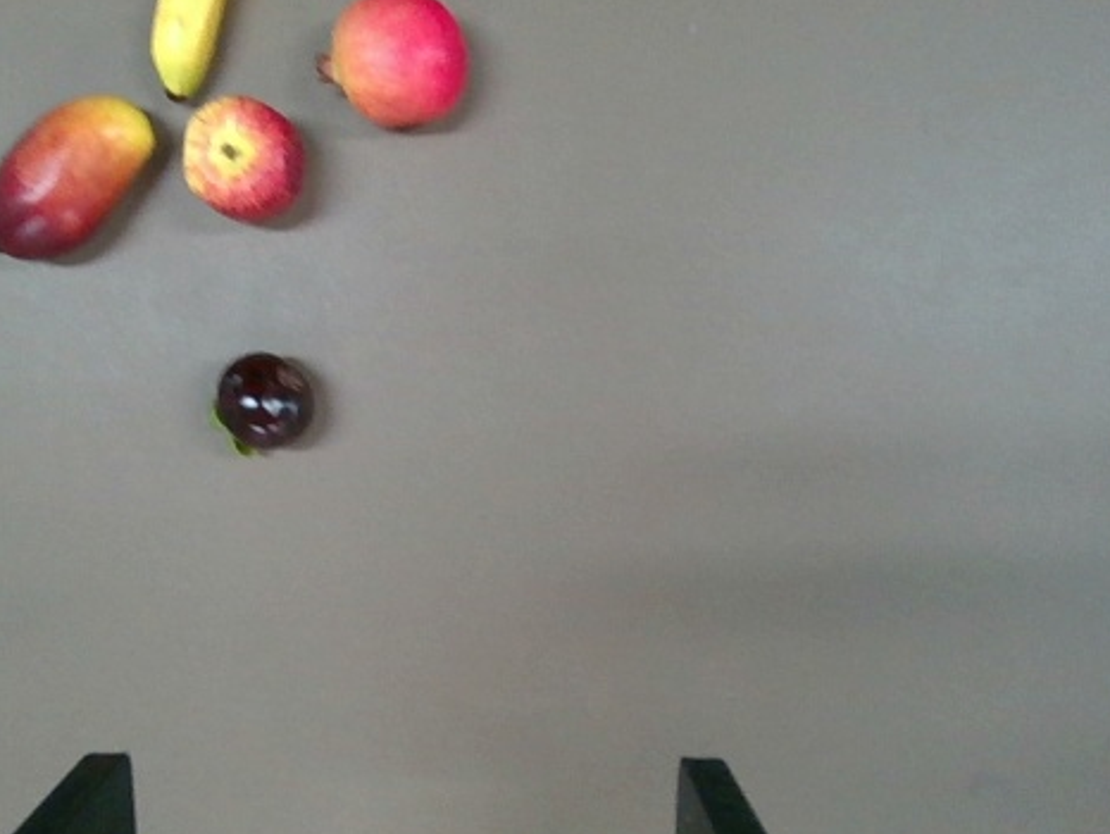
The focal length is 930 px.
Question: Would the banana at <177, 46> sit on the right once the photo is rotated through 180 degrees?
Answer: yes

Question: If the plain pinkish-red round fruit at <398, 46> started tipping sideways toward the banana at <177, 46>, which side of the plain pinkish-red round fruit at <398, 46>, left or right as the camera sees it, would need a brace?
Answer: left

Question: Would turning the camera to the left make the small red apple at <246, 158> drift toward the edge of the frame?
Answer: no

